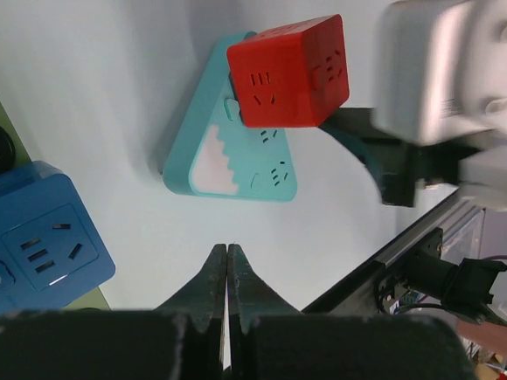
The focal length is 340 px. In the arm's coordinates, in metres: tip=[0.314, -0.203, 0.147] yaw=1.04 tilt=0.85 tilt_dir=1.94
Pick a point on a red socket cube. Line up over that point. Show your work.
Red socket cube: at (288, 69)
Where the gripper would land: (123, 199)
Gap right in the picture ≈ 0.080 m
Gap up in the picture ≈ 0.087 m
Picture right, in the arm's axes = (cos(yaw), sin(yaw)) = (cos(1.04), sin(1.04)) = (0.506, 0.862)
Picture up, in the arm's axes = (-sin(yaw), cos(yaw)) = (-0.862, 0.506)
Move = gap right · picture right + gap up · picture up = 0.080 · (0.506, 0.862) + 0.087 · (-0.862, 0.506) = (-0.035, 0.113) m
Target = tip + move = (0.314, -0.203) + (-0.035, 0.113) = (0.279, -0.090) m
Distance to move = √((-0.035)² + 0.113²) = 0.118 m
Lined up to begin with (within 0.02 m)? 0.118 ≥ 0.02, so no
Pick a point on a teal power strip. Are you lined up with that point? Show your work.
Teal power strip: at (220, 159)
Where the gripper would land: (123, 199)
Gap right in the picture ≈ 0.060 m
Gap up in the picture ≈ 0.030 m
Picture right, in the arm's axes = (cos(yaw), sin(yaw)) = (cos(1.04), sin(1.04)) = (0.506, 0.862)
Picture up, in the arm's axes = (-sin(yaw), cos(yaw)) = (-0.862, 0.506)
Move = gap right · picture right + gap up · picture up = 0.060 · (0.506, 0.862) + 0.030 · (-0.862, 0.506) = (0.005, 0.067) m
Target = tip + move = (0.314, -0.203) + (0.005, 0.067) = (0.319, -0.136) m
Distance to move = √(0.005² + 0.067²) = 0.067 m
Lined up (within 0.02 m)? 0.067 ≥ 0.02, so no
